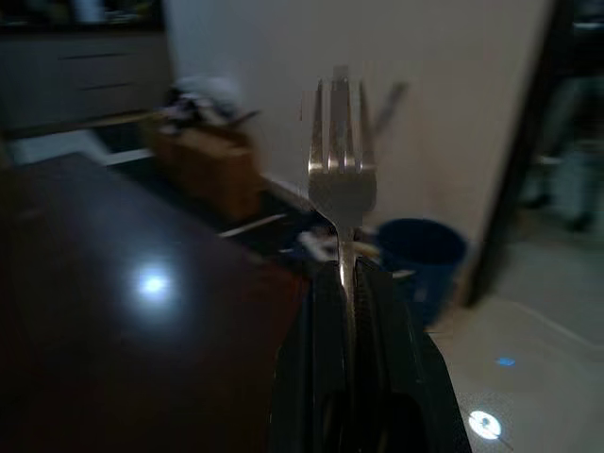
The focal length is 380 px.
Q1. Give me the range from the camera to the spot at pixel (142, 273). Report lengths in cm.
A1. About 44.1 centimetres.

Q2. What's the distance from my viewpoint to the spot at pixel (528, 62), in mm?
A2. About 849 millimetres.

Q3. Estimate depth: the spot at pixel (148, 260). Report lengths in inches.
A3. About 18.1 inches.

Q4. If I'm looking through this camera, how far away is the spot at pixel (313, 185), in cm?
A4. About 12.7 centimetres.

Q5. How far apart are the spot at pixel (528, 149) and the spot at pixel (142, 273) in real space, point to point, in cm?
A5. About 91.9 centimetres.

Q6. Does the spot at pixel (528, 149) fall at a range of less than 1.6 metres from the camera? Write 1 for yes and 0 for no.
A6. 1

